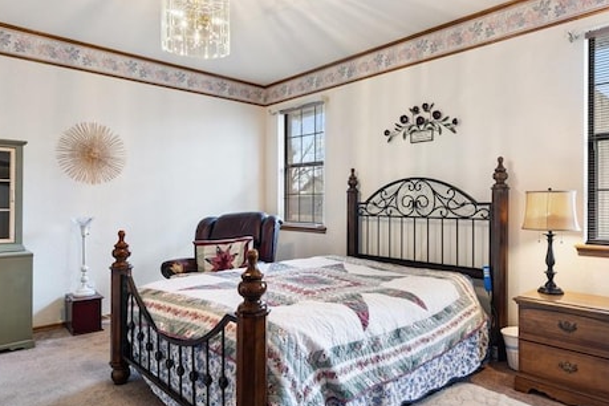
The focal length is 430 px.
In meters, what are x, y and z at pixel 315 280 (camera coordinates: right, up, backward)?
(0.08, -0.53, -2.92)

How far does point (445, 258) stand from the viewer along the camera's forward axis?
3580 millimetres

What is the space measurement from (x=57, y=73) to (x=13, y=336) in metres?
2.34

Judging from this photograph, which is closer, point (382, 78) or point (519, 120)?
point (519, 120)

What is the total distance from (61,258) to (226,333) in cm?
296

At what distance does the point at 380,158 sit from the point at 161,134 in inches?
95.1

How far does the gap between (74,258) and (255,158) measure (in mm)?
2283

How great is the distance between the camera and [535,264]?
296 centimetres

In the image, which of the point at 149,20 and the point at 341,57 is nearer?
the point at 149,20

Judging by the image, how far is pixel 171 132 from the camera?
492cm

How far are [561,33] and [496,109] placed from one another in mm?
668

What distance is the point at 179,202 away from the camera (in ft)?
16.3

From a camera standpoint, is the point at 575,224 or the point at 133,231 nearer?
the point at 575,224

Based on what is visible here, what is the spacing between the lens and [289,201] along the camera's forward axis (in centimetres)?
548

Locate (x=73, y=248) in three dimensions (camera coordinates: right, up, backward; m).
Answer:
(-2.17, -0.43, -4.31)

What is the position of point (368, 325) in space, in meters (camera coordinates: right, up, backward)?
(0.33, -0.63, -2.18)

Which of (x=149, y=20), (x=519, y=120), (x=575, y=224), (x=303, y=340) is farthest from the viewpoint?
(x=149, y=20)

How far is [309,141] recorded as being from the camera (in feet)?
17.0

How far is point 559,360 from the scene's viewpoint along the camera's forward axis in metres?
2.42

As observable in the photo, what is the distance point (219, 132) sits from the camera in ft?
17.3

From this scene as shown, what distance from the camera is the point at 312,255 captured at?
4.89 meters

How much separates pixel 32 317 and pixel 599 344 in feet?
14.0

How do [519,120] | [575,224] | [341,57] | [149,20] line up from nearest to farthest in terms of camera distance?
[575,224], [519,120], [149,20], [341,57]
